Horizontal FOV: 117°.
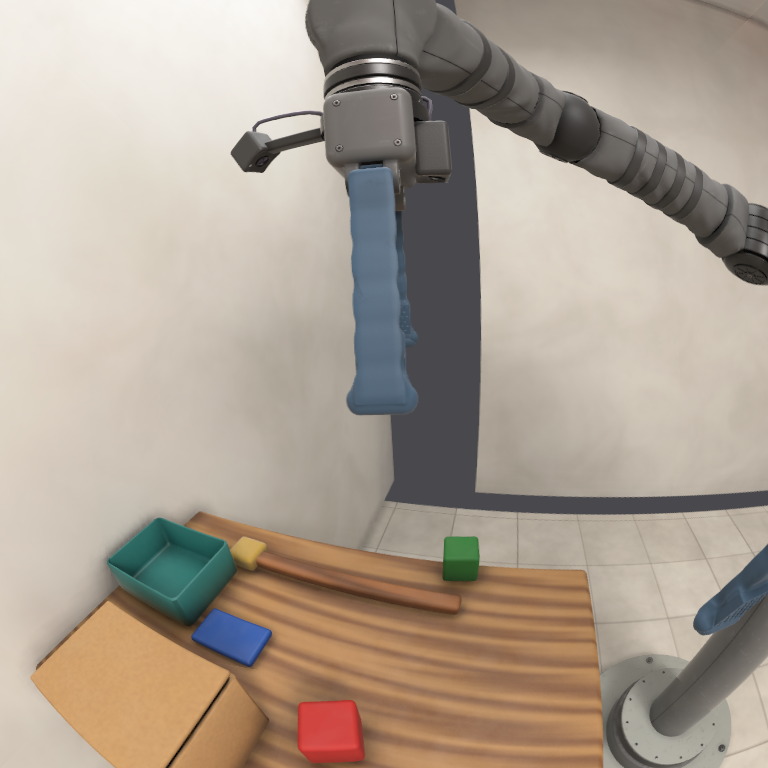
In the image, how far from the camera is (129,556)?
444mm

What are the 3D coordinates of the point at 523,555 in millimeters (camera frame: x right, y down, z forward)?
(582, 715, 1385)

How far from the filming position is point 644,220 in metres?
1.212

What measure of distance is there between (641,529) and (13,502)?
80.78 inches

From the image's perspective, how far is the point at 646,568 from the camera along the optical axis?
3.797 ft

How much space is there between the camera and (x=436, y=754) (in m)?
0.231

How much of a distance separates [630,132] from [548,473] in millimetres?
1655

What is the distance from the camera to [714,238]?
36.2cm

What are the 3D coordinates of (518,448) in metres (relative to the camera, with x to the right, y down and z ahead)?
(0.646, 0.310, 1.713)

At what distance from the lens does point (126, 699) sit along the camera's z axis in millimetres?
178

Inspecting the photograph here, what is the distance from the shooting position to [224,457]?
2.320 ft

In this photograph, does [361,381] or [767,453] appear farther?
[767,453]

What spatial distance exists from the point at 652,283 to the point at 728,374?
634 millimetres

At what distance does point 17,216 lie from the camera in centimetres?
26.5

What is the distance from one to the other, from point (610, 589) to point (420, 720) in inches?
49.95

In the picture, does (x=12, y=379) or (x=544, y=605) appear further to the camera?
(x=544, y=605)

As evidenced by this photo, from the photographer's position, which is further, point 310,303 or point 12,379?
point 310,303

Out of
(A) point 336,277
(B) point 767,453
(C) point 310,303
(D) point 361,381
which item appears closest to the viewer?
(D) point 361,381

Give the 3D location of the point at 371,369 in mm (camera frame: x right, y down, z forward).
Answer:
(-6, -7, 178)

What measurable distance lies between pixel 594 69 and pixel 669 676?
2215 millimetres

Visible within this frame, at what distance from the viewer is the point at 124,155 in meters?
0.402

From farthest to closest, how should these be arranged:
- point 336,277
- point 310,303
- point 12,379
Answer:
point 336,277
point 310,303
point 12,379

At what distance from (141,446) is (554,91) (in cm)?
74.3
